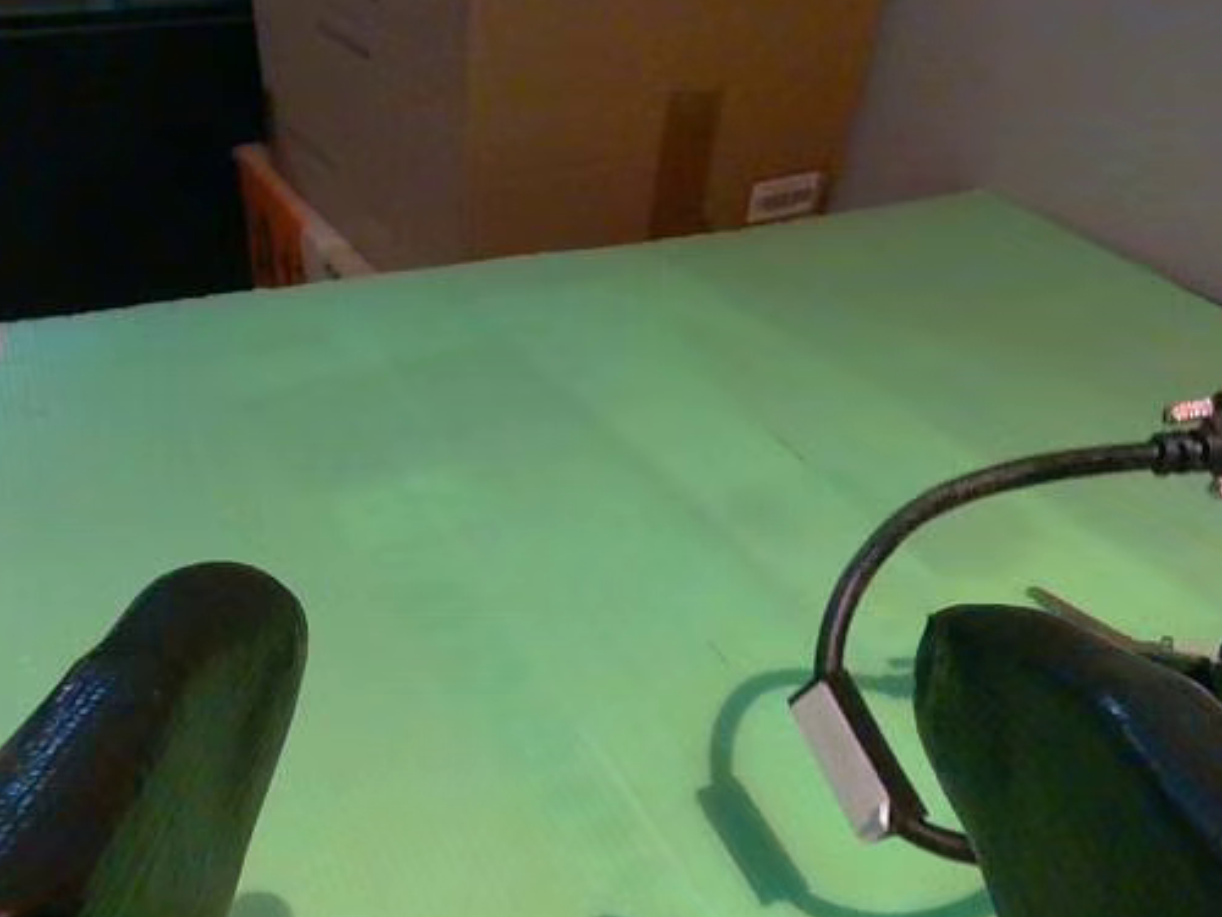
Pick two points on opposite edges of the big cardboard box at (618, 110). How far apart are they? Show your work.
True size ~ 43.1 cm
Edges: (272, 110), (854, 110)
Size in the image = 854 - 272 = 582 px
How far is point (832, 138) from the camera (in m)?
0.678
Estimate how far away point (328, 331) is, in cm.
41.3
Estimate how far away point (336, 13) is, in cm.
62.3
